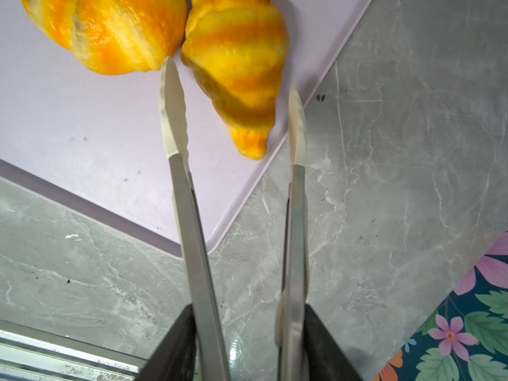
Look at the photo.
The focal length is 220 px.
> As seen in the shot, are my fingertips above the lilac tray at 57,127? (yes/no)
No.
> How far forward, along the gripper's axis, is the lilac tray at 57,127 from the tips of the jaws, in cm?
13.2 cm.
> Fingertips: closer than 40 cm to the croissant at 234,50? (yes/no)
Yes.
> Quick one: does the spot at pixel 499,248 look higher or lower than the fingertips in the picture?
Higher.
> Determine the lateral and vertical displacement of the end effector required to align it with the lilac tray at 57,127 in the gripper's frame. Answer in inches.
Left by 6.3 in and up by 1.9 in.
